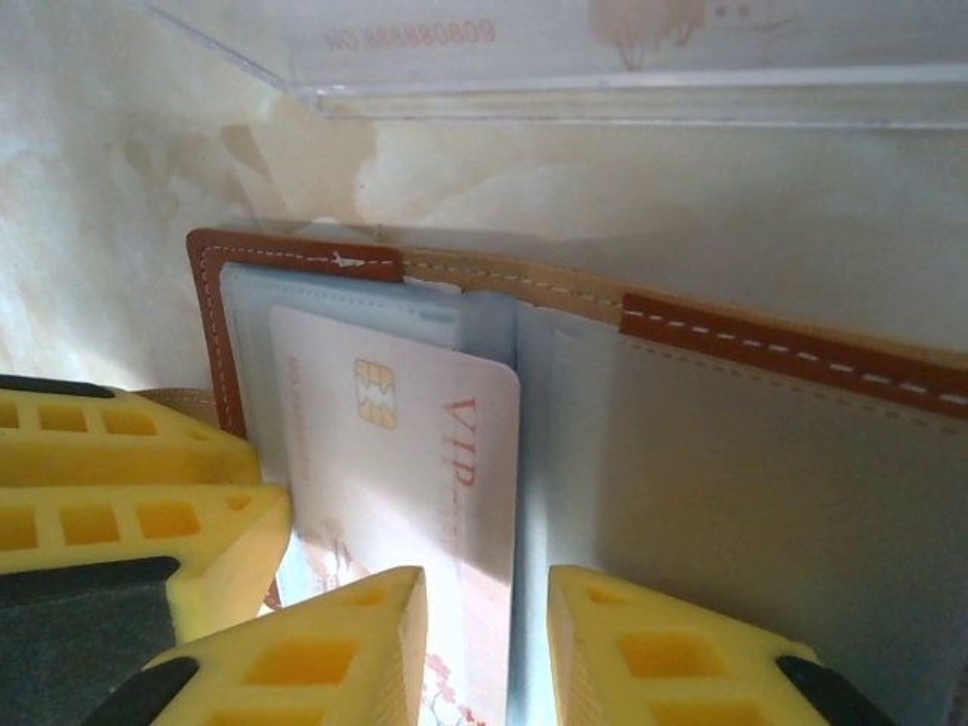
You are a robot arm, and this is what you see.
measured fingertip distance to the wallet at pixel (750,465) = 2 inches
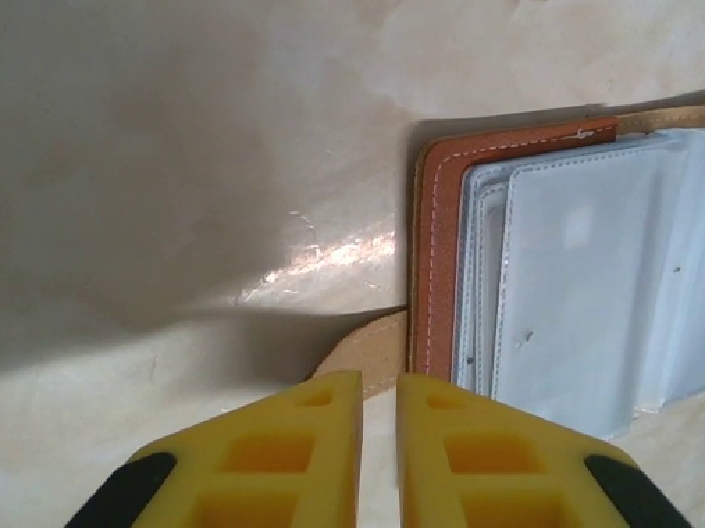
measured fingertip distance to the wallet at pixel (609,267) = 3 inches
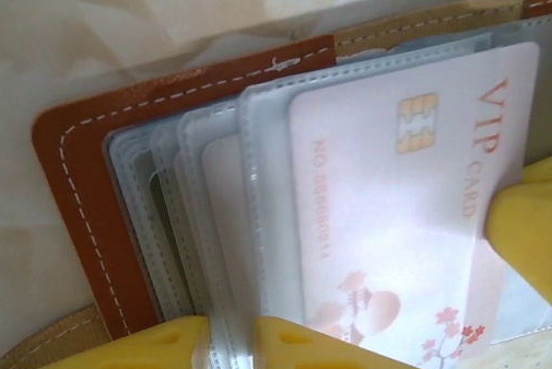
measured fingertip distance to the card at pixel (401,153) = 2 inches
